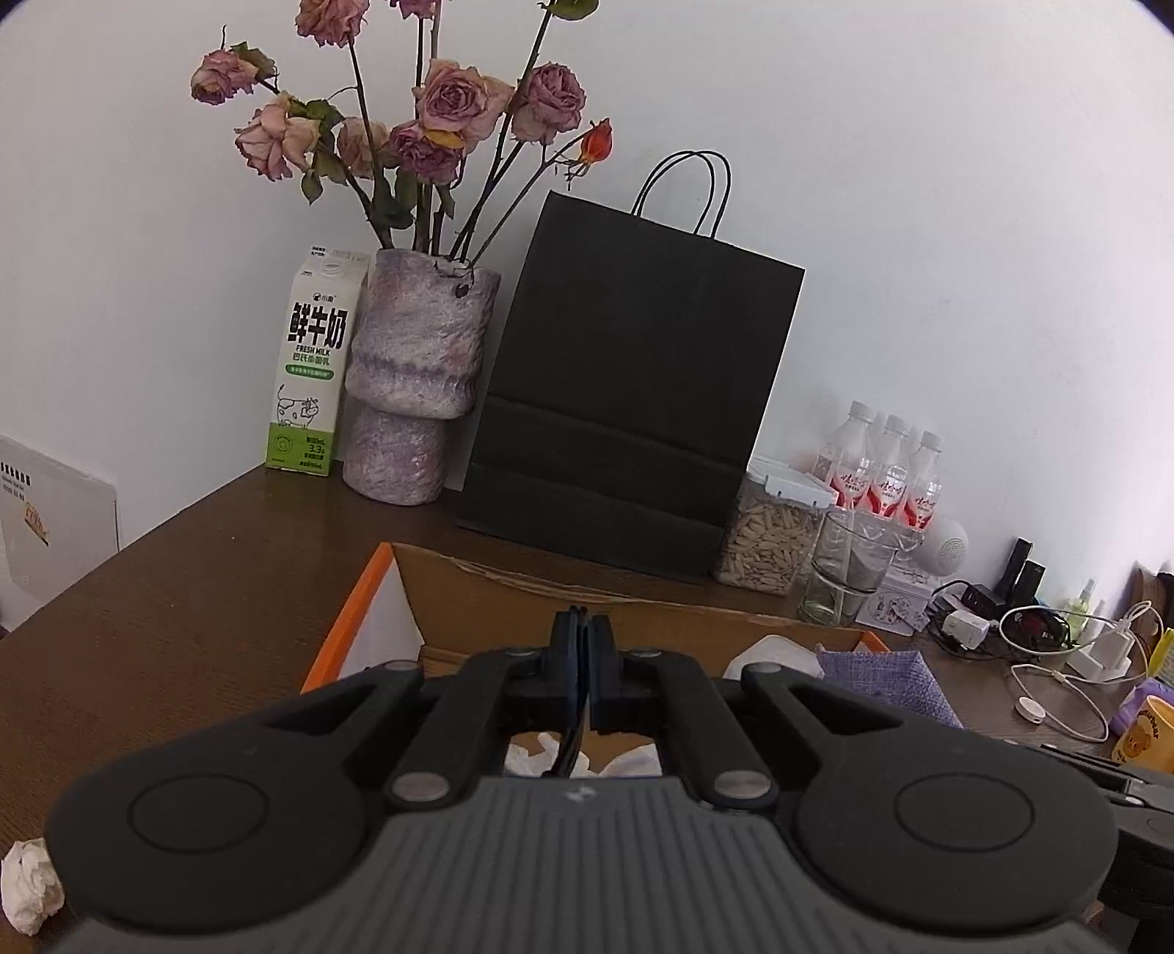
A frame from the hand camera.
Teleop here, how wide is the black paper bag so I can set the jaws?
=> 25 cm
